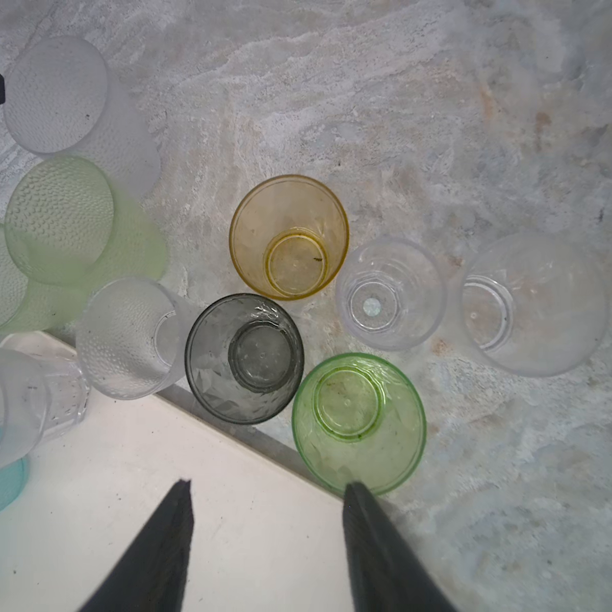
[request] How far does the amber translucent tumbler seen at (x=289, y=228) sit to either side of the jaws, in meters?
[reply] I'd say 0.019 m to the right.
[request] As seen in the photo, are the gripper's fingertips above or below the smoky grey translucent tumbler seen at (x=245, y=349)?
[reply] In the photo, the gripper's fingertips are below the smoky grey translucent tumbler seen at (x=245, y=349).
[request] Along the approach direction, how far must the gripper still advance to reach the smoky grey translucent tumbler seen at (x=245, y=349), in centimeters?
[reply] 17.7 cm more.
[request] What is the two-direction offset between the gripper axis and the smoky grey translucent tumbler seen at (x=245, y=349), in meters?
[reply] To line the gripper up with the smoky grey translucent tumbler seen at (x=245, y=349) in its own frame, it should move 0.017 m to the left and 0.070 m down.
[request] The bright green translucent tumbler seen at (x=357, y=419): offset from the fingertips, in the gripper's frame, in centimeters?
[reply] It's 7.1 cm to the right, 10.7 cm down and 13.9 cm forward in the gripper's frame.
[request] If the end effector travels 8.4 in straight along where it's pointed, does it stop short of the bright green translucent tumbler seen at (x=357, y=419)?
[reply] no
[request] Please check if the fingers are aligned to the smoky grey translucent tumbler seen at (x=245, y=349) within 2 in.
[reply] no
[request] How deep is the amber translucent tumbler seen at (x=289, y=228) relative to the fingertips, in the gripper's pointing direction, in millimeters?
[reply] It's 215 mm.
